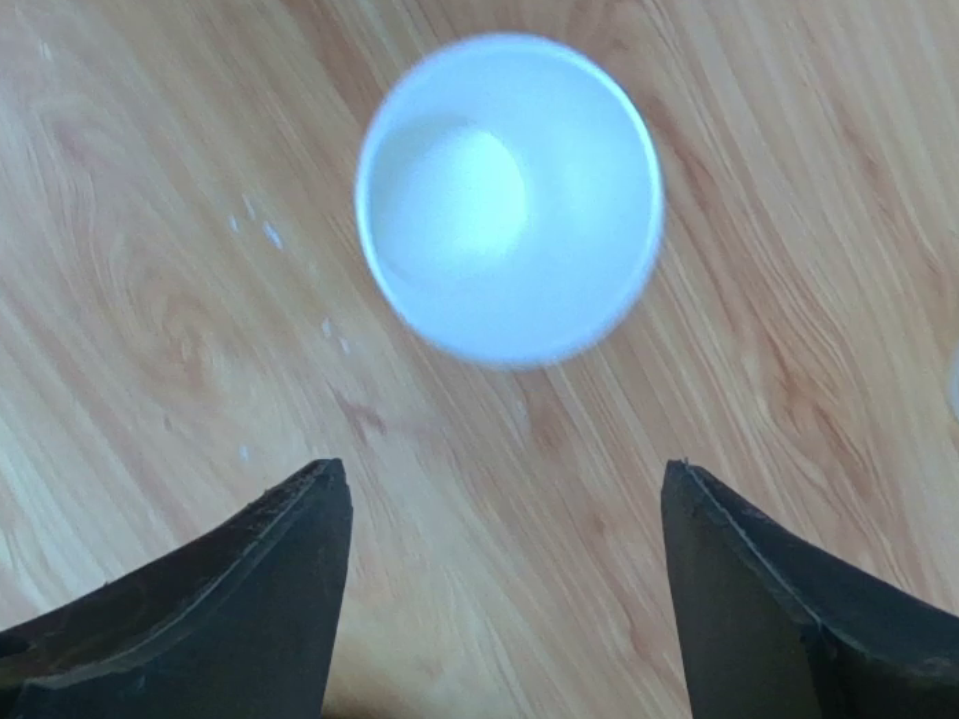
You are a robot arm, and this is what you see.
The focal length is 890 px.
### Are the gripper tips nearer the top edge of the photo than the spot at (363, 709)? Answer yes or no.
Yes.

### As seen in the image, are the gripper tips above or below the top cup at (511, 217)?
Below.

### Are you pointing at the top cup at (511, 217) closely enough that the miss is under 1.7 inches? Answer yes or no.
No.

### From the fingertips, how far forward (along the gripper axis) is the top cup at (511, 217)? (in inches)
6.9

